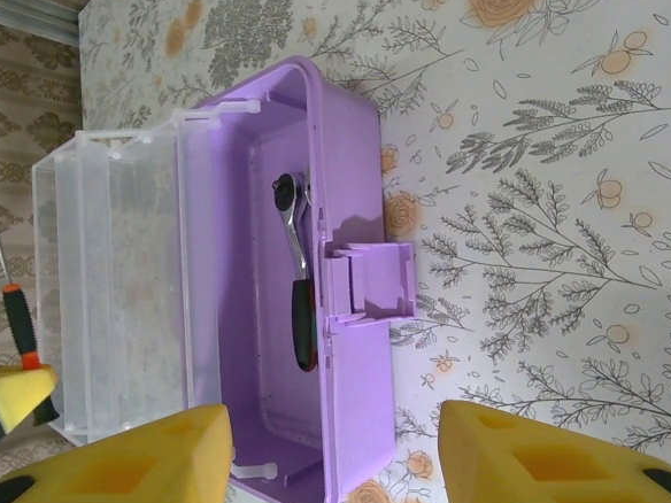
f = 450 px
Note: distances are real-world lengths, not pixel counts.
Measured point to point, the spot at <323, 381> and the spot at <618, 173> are 17.9 centimeters apart.
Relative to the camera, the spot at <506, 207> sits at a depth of 24.8 centimeters.
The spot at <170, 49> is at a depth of 48.8 centimeters.
